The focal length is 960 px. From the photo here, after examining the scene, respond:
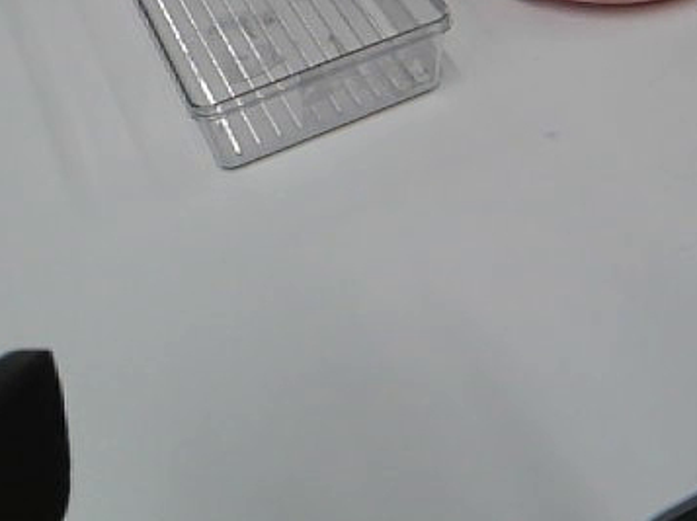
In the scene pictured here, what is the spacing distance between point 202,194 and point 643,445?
0.227m

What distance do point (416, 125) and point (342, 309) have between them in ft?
0.362

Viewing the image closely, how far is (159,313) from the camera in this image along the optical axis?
426 mm

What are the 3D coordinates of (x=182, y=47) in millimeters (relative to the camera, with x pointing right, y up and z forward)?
(-91, 116, 523)

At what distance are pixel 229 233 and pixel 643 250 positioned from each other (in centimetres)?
18.7

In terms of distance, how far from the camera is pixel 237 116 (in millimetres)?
440

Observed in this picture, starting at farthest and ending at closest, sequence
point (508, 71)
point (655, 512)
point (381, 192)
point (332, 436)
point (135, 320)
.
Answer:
point (508, 71)
point (381, 192)
point (135, 320)
point (332, 436)
point (655, 512)

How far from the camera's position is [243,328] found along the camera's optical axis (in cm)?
41.8

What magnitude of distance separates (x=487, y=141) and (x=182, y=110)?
15.7 cm

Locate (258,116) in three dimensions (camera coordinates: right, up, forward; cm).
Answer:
(-4.2, 6.7, 44.7)

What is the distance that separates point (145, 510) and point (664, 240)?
0.795 feet

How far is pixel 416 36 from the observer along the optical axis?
0.447 metres

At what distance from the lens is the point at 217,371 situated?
408 mm

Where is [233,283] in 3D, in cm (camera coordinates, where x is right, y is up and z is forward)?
(-5.1, -1.0, 43.1)

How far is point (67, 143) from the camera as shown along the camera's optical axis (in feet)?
1.601

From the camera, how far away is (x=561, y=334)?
1.320 feet

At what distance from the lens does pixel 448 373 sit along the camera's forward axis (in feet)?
1.304

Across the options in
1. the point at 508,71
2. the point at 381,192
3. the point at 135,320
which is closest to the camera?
the point at 135,320

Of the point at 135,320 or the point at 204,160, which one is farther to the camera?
the point at 204,160

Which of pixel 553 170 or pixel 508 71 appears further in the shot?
pixel 508 71

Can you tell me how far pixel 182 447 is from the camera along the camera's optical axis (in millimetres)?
390

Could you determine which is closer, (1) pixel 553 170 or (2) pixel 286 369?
(2) pixel 286 369

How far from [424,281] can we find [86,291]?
0.489ft
